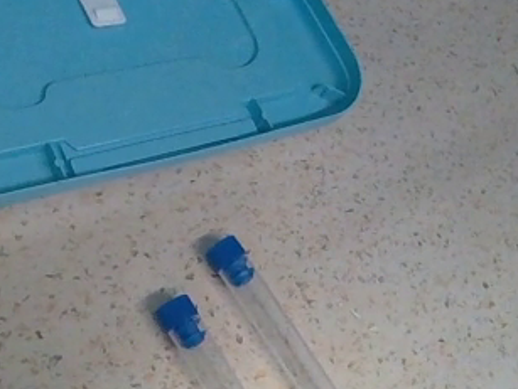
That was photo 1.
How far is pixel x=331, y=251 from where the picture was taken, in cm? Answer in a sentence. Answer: From the viewpoint of this photo, pixel x=331, y=251 is 32.5 cm away.
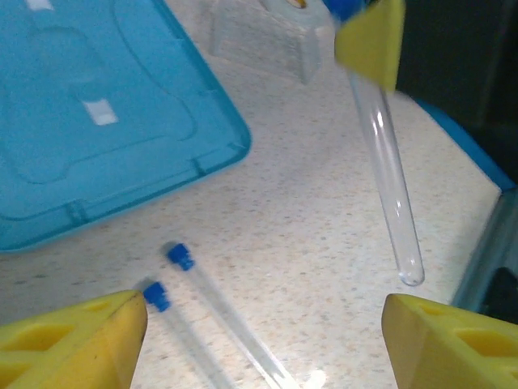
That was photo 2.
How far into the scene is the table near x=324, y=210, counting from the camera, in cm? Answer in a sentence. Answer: In this image, the depth of the table near x=324, y=210 is roughly 33.9 cm.
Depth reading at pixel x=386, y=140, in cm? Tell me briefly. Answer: The photo places pixel x=386, y=140 at a depth of 15.3 cm.
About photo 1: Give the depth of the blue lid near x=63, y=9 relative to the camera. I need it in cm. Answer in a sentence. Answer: Relative to the camera, the blue lid near x=63, y=9 sits at a depth of 32.4 cm.
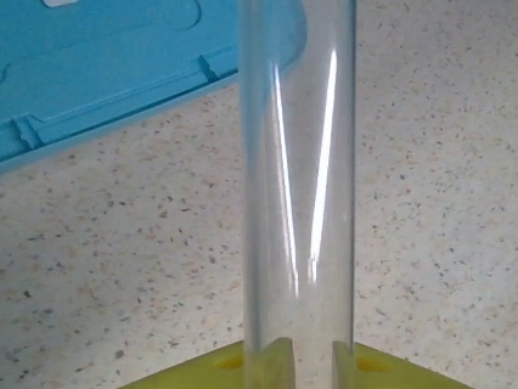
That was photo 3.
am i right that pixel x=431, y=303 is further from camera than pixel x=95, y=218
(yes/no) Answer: yes
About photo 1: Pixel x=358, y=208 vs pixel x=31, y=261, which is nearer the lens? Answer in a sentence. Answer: Of pixel x=358, y=208 and pixel x=31, y=261, nearest the camera position is pixel x=31, y=261.
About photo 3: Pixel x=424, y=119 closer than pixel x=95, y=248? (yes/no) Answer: no
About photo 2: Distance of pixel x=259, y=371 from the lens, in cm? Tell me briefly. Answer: The z-distance from the camera to pixel x=259, y=371 is 24.3 cm.
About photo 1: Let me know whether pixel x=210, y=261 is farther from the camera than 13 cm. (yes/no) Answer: yes
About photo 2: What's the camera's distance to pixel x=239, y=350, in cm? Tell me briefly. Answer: Along the camera's viewing axis, pixel x=239, y=350 is 24.4 cm out.
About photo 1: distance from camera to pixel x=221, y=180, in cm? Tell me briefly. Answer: The camera's distance to pixel x=221, y=180 comes out to 31.8 cm.
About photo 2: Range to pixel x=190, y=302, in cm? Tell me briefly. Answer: The depth of pixel x=190, y=302 is 24.5 cm.
